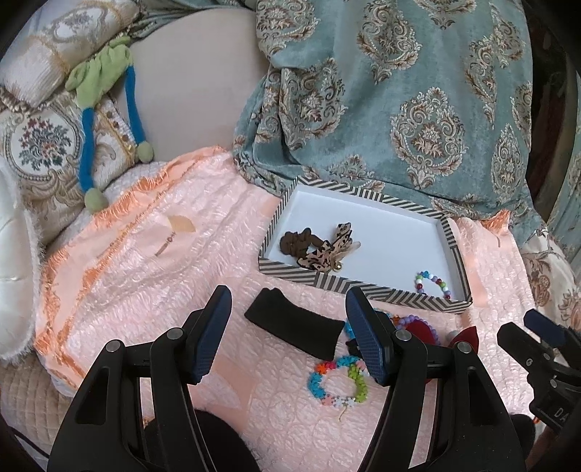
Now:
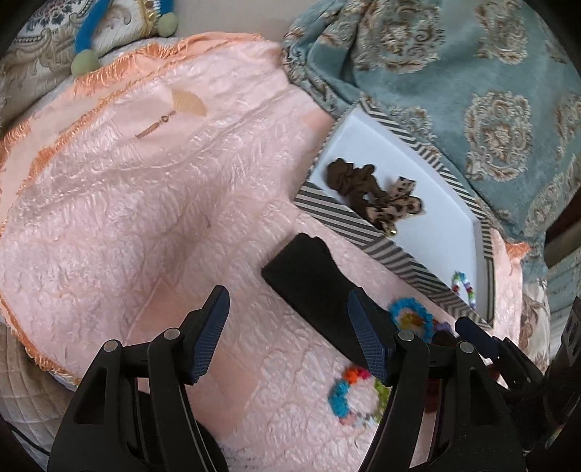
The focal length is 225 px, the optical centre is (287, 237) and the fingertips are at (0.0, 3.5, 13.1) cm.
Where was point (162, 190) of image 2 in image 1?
[180, 283]
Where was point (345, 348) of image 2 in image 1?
[313, 351]
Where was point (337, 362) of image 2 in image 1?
[309, 361]
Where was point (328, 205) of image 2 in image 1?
[279, 266]
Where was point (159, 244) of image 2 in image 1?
[185, 312]
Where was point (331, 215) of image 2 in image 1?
[284, 272]
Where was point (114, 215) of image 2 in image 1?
[156, 302]
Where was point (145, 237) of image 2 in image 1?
[176, 309]
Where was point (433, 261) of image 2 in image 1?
[388, 274]
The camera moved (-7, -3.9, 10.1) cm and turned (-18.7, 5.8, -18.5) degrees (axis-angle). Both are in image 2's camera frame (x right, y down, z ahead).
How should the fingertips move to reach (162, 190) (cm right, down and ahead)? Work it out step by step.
Match in image 1: (180, 283)
Lens distortion: too large to triangulate
Estimated depth ~ 13.6 cm
Right of the camera ~ -8.7 cm
Down from the camera ~ -3.3 cm
Offset = (right, down, depth) - fingertips = (-8.7, -3.3, 13.6) - (0.0, 3.5, 13.1) = (-8.7, -6.8, 0.5) cm
If I closed now, would that point be between the fingertips? no
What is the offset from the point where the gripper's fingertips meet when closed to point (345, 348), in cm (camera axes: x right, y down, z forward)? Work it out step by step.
Match in image 1: (313, 351)
Lens distortion: too large to triangulate
Estimated depth ~ 14.7 cm
Right of the camera ~ 4.3 cm
Down from the camera ~ 8.1 cm
Offset = (right, down, depth) - fingertips = (4.3, 8.1, 14.7) - (0.0, 3.5, 13.1) = (4.3, 4.6, 1.6) cm
If I closed now, would that point be between the fingertips? no
